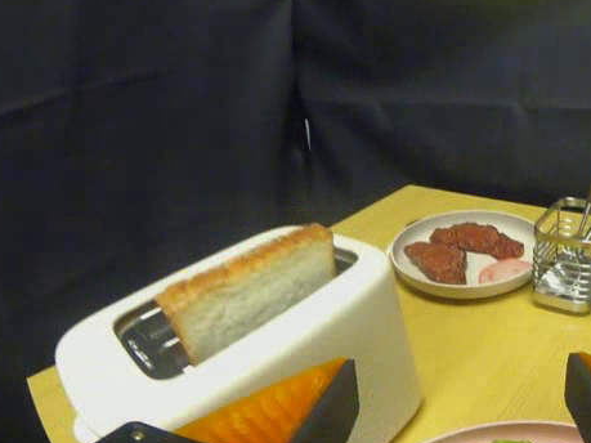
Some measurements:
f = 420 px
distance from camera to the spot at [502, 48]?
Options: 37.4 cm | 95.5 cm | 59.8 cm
59.8 cm
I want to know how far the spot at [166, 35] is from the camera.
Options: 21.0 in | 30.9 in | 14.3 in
30.9 in
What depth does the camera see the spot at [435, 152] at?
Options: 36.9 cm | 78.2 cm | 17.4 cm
78.2 cm
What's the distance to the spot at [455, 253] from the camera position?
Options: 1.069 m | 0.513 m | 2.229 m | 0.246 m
0.513 m
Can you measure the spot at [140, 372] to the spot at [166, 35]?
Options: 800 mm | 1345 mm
800 mm
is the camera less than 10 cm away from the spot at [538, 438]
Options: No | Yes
No
